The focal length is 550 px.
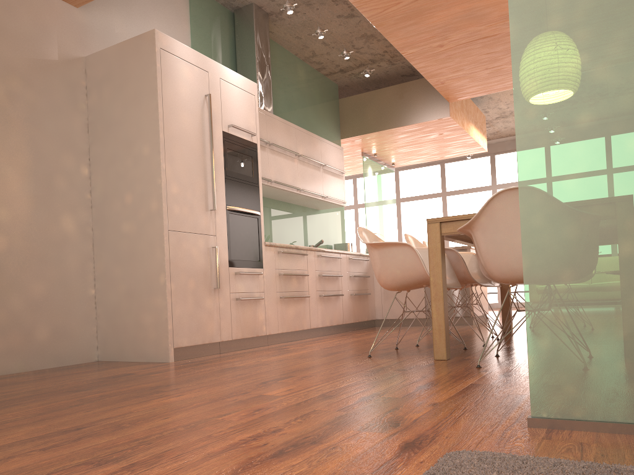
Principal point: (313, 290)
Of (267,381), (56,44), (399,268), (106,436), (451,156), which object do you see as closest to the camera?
(106,436)

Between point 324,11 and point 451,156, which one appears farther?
point 451,156

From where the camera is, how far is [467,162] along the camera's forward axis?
11210mm

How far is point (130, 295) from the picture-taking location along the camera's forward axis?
3865 mm

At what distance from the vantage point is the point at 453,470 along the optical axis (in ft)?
3.64

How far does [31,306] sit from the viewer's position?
11.9 ft

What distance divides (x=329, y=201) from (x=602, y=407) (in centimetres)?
530

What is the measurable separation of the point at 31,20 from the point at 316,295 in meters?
3.24

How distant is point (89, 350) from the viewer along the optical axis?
3.98m

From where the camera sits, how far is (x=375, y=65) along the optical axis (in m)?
7.14

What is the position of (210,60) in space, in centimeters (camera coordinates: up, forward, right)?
(178, 421, -79)

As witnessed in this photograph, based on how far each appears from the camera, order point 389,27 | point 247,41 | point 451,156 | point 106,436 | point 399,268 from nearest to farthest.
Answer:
point 106,436
point 399,268
point 389,27
point 247,41
point 451,156

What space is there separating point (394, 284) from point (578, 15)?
2.11m

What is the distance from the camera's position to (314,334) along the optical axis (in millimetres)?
5420

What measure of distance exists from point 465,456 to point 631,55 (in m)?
1.09

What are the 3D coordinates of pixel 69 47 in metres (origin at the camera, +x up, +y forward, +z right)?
(1.76, 3.97, -1.77)

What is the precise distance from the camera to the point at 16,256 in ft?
11.6

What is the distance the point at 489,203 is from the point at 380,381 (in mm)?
1015

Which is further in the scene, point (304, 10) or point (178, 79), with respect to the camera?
point (304, 10)

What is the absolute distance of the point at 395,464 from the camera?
1.24 meters

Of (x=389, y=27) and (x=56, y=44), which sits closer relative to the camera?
(x=56, y=44)

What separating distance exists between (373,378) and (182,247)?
191 centimetres

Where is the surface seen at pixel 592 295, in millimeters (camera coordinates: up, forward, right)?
(-13, 1434, 734)
